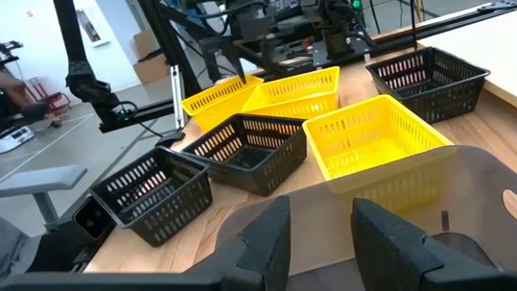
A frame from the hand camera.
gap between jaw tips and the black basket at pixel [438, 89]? 32.6 cm.
